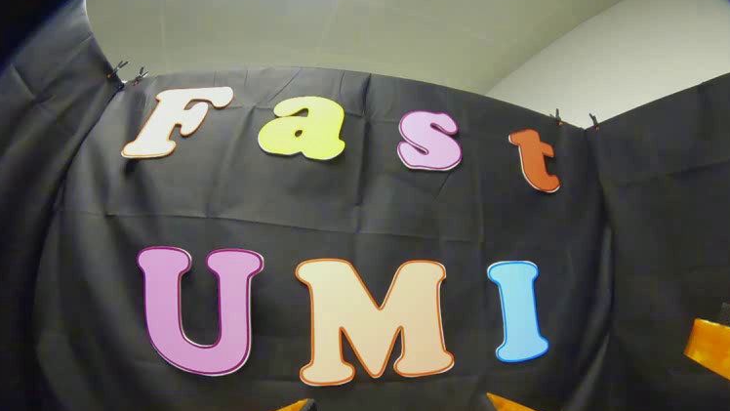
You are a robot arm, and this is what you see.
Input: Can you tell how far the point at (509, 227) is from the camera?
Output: 79.1 centimetres
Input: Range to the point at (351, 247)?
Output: 68.2 centimetres
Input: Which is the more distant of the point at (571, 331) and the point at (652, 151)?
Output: The point at (652, 151)
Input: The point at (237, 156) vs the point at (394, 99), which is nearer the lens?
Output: The point at (237, 156)
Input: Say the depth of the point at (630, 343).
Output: 58.0 centimetres
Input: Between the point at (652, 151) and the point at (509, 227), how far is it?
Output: 72.4 centimetres
